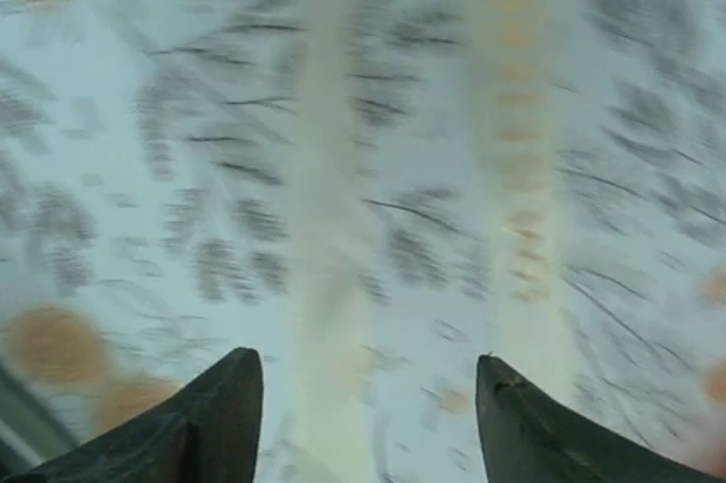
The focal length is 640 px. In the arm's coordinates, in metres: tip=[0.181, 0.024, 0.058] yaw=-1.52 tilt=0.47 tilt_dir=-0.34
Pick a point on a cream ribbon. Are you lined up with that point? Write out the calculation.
Cream ribbon: at (332, 238)
Going straight down, the gripper lands at: (336, 275)
Gap right in the picture ≈ -0.001 m
Gap up in the picture ≈ 0.013 m
Picture right, in the arm's axes = (cos(yaw), sin(yaw)) = (cos(-1.52), sin(-1.52)) = (0.051, -0.999)
Picture up, in the arm's axes = (-sin(yaw), cos(yaw)) = (0.999, 0.051)
Move = gap right × picture right + gap up × picture up = -0.001 × (0.051, -0.999) + 0.013 × (0.999, 0.051) = (0.013, 0.002) m
New position = tip + move = (0.181, 0.024) + (0.013, 0.002) = (0.194, 0.026) m
Distance to move = √(0.013² + 0.002²) = 0.013 m
Lined up (within 0.02 m)? 0.013 < 0.02, so yes
